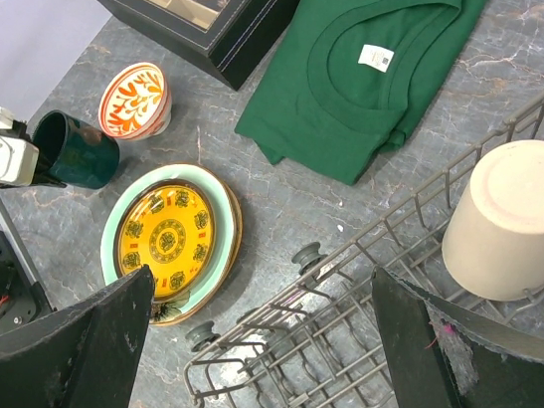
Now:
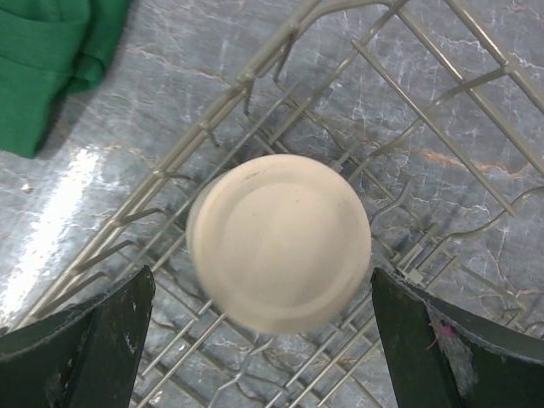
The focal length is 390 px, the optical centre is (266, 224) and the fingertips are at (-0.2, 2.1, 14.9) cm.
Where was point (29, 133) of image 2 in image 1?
[354, 169]
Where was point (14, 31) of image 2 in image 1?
[362, 116]
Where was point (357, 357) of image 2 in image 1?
out of view
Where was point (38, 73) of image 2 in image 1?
[370, 136]
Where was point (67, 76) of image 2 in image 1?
[385, 138]
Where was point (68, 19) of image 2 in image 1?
[393, 108]
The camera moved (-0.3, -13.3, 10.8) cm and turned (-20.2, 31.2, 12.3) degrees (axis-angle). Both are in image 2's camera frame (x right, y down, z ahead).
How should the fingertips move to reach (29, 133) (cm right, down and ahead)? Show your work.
In image 1: (354, 169)
Lens distortion: small
Corrected for the turn = (354, 169) rotated by (20.2, -31.2, -12.3) degrees = (98, 11)
Shift in y = 11 - 133 = -122 px
Pixels from centre = 11 - 224 = -213 px
Depth = (focal length * move down - pixels from centre * move ahead) / shift = (390 * (-13.3) - (-213) * 10.8) / (-122) = (-5187 - (-2300.4)) / (-122) = -2886.6 / (-122) = 23.7 cm
Right of the camera ~ -14.6 cm
Down from the camera ~ -5.6 cm
From the fingertips = (right, down, depth) - fingertips = (-14.6, -5.6, 23.7) - (-0.2, 2.1, 14.9) = (-14.4, -7.7, 8.8) cm
Between the fingers? no
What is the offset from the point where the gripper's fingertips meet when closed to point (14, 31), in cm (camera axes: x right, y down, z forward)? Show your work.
In image 1: (362, 116)
Lens distortion: small
Corrected for the turn = (362, 116) rotated by (20.2, -31.2, -12.3) degrees = (90, -64)
Shift in y = -64 - 31 = -95 px
Pixels from centre = -64 - 224 = -288 px
Depth = (focal length * move down - pixels from centre * move ahead) / shift = (390 * (-13.3) - (-288) * 10.8) / (-95) = (-5187 - (-3110.4)) / (-95) = -2076.6 / (-95) = 21.9 cm
Right of the camera ~ -14.4 cm
Down from the camera ~ -11.0 cm
From the fingertips = (right, down, depth) - fingertips = (-14.4, -11.0, 21.9) - (-0.2, 2.1, 14.9) = (-14.2, -13.1, 7.0) cm
Between the fingers? no
